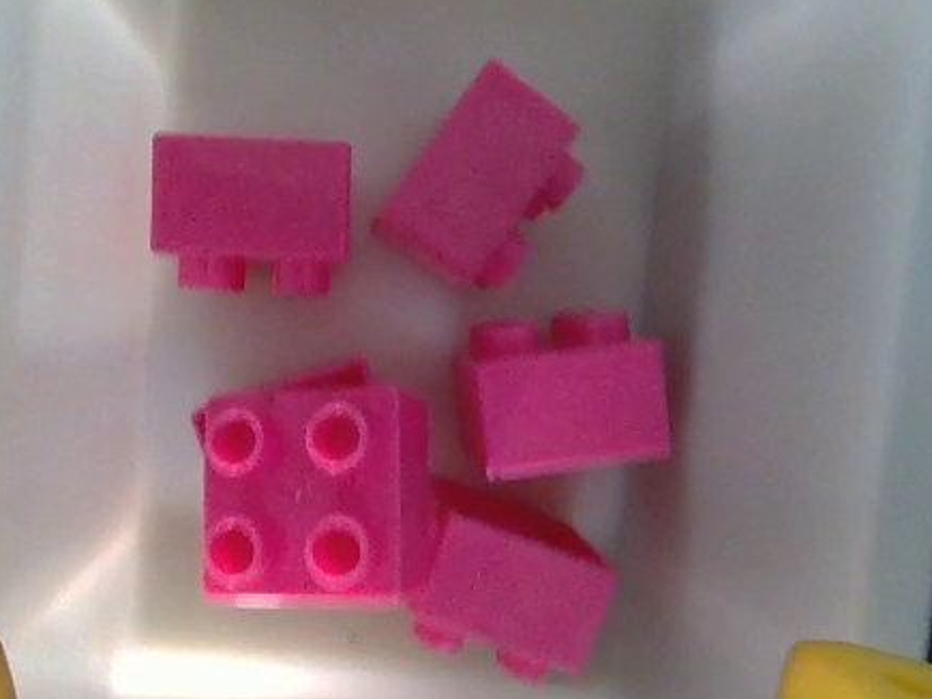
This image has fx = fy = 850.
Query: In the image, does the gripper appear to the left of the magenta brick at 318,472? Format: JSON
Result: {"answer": false}
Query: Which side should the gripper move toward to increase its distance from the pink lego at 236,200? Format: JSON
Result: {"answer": "right"}
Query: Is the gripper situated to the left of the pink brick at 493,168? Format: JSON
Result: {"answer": true}
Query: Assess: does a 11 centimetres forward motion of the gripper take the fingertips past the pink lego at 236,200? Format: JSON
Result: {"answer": true}
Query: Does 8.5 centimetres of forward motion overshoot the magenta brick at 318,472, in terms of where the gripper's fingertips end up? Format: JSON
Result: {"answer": true}
